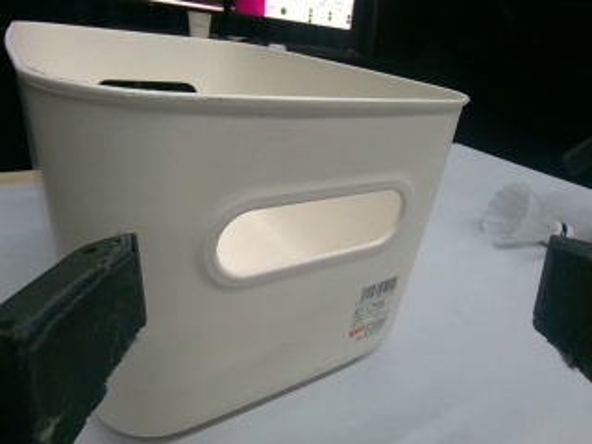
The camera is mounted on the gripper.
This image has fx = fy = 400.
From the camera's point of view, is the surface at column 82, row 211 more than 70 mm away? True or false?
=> True
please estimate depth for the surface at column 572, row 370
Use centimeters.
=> 24.6 cm
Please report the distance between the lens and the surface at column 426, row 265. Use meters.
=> 0.344 m
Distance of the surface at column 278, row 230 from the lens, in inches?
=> 13.9 in
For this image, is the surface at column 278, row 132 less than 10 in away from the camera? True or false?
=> True
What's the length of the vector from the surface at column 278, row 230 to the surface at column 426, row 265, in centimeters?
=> 13.2 cm
